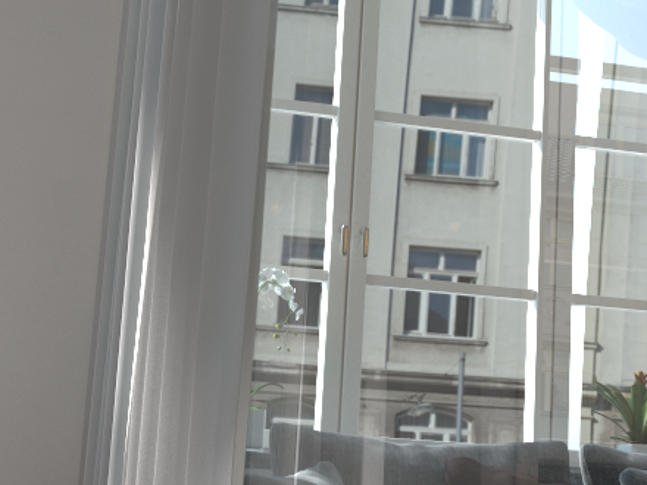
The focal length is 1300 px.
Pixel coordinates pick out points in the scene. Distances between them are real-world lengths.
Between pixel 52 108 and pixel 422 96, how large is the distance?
2134 millimetres

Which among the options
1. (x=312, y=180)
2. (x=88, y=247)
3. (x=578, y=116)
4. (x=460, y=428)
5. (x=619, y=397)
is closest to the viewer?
(x=619, y=397)

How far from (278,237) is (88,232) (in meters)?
1.56

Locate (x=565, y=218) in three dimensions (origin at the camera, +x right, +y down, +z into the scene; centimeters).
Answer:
(12, -1, 67)

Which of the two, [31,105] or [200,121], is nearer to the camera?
[200,121]

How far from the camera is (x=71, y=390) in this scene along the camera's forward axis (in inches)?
113

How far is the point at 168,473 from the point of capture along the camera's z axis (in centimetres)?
114

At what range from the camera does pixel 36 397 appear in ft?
9.34

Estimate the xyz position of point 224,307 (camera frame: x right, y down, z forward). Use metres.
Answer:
(-0.09, 0.06, 1.17)

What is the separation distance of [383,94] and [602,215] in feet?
1.48

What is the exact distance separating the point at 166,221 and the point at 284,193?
0.87 feet

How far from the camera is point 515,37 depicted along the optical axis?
77cm

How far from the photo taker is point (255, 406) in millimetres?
1490

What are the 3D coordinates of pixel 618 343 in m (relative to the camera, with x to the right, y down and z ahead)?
(0.14, 0.05, 0.60)

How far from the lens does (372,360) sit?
1.01m

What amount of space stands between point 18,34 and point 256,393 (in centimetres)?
173

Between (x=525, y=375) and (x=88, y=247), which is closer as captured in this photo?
(x=525, y=375)

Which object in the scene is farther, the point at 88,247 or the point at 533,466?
the point at 88,247

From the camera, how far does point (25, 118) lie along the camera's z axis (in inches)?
116

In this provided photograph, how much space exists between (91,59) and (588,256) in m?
2.49

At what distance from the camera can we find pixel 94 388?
2353 millimetres

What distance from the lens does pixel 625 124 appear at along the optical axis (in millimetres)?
613

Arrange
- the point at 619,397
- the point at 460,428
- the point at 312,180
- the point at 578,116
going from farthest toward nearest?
1. the point at 312,180
2. the point at 460,428
3. the point at 578,116
4. the point at 619,397
